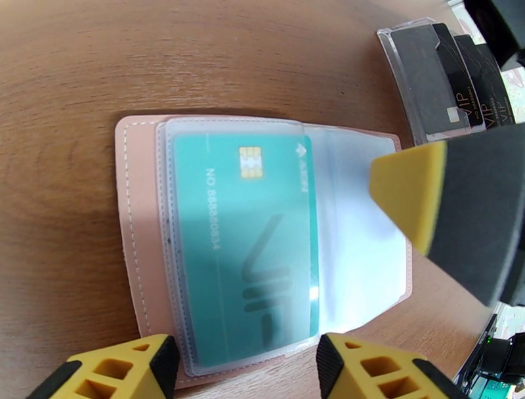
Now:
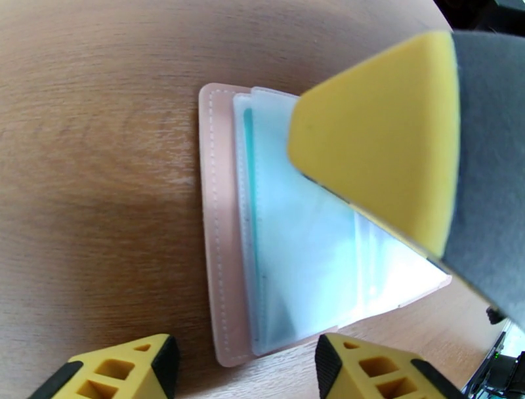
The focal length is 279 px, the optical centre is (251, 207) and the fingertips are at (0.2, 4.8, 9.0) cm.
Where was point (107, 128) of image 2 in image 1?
[24, 165]
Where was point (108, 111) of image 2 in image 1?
[23, 148]
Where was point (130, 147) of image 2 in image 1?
[44, 182]
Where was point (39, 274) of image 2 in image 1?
out of view
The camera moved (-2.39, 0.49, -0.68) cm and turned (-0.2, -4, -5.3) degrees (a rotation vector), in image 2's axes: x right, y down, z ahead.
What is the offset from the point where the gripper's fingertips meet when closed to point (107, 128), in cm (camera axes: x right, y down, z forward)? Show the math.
Match in image 1: (24, 165)
Lens distortion: too large to triangulate
Depth ≈ 8.1 cm
Right of the camera ≈ -4.8 cm
Down from the camera ≈ -2.6 cm
From the fingertips = (right, down, depth) - fingertips = (-4.8, -2.6, 8.1) - (0.2, 4.8, 9.0) = (-5.0, -7.4, -0.9) cm
Between the fingers? no
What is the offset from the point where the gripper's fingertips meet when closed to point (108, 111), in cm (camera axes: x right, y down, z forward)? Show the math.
Match in image 1: (23, 148)
Lens distortion: too large to triangulate
Depth ≈ 8.1 cm
Right of the camera ≈ -4.9 cm
Down from the camera ≈ -3.3 cm
From the fingertips = (right, down, depth) - fingertips = (-4.9, -3.3, 8.1) - (0.2, 4.8, 9.0) = (-5.1, -8.1, -0.9) cm
Between the fingers? no
